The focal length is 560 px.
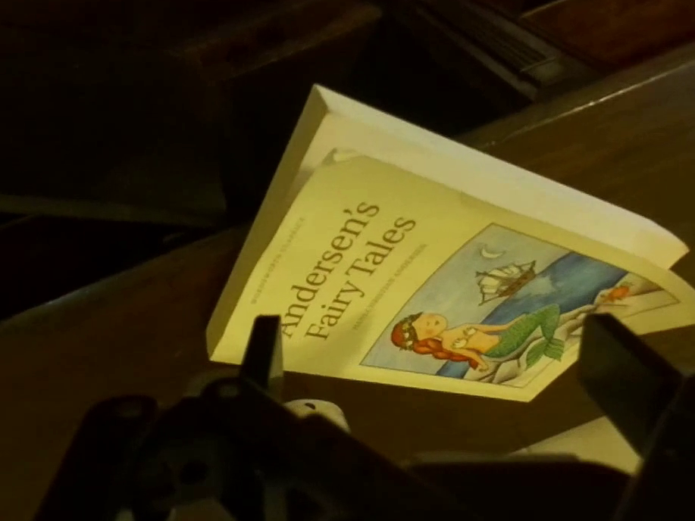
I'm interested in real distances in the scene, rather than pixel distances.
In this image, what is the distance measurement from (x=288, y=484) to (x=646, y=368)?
0.288ft

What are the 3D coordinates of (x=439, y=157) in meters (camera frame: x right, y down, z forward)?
(0.034, -0.039, 0.210)

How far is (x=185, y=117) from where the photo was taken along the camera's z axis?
0.328m

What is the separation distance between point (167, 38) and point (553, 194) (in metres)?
0.319

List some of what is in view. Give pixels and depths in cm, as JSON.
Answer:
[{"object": "Andersen book", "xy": [449, 273], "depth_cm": 24.0}]

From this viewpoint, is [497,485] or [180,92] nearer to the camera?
[497,485]

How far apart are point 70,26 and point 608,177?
370 millimetres

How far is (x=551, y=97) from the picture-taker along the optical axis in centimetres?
25.0

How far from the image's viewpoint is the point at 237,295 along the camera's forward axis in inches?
9.05

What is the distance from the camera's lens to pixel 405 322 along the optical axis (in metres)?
0.263

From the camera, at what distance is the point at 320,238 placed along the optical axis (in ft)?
0.696

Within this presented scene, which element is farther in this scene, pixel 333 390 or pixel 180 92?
pixel 180 92

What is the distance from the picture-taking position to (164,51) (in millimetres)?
417

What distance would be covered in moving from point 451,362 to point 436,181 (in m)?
0.130

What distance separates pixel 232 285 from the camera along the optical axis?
23.8cm

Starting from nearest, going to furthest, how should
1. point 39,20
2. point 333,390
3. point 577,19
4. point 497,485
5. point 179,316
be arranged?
point 497,485 → point 179,316 → point 333,390 → point 577,19 → point 39,20

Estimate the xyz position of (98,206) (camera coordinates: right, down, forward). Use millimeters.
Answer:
(-108, -23, 239)

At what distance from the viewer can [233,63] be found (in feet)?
1.437
